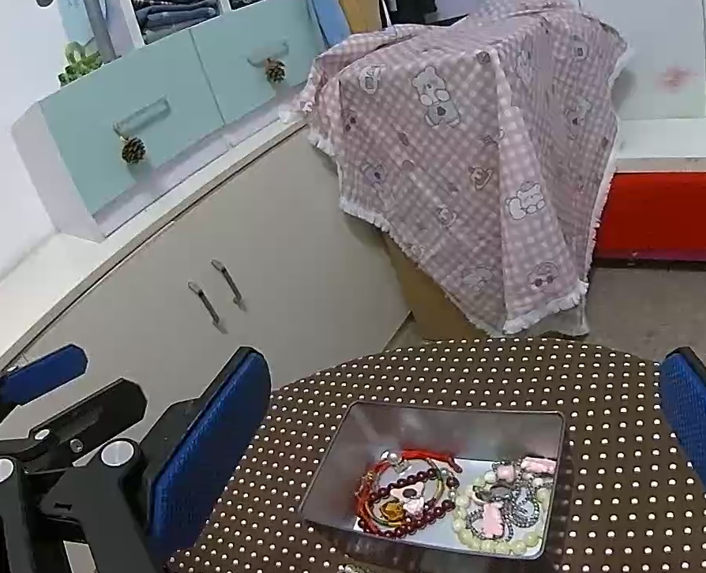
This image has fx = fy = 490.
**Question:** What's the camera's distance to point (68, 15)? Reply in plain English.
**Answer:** 915 mm from the camera.

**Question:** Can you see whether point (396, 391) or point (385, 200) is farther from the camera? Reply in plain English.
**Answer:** I'd go with point (385, 200).

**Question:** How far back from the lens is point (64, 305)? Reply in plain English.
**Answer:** I'd say 714 mm.

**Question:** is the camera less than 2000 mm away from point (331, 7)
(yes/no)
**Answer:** Yes.

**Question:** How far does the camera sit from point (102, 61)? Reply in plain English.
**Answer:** I'd estimate 834 mm.

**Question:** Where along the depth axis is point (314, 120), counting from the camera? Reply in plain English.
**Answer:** Roughly 1071 mm from the viewpoint.

